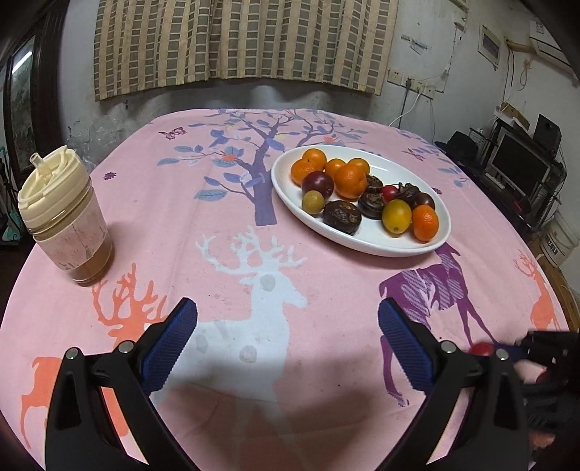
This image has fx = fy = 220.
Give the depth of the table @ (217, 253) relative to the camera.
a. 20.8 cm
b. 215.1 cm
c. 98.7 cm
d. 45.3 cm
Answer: a
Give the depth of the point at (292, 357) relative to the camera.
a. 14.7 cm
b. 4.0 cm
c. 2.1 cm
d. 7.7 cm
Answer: a
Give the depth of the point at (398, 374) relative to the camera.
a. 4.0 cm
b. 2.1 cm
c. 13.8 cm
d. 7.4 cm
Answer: c
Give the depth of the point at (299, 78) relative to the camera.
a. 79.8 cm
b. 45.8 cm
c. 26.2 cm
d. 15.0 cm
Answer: a
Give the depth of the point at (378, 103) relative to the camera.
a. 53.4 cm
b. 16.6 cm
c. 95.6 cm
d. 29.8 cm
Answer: c
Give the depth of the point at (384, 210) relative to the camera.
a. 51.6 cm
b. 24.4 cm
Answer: b
